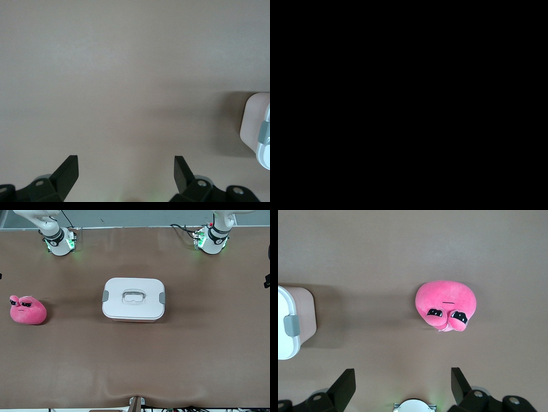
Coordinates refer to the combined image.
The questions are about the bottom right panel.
* **width across the toy near column 446, row 300 (millimetres):** 186
* **the toy near column 446, row 300 depth (from camera) (millimetres):** 468
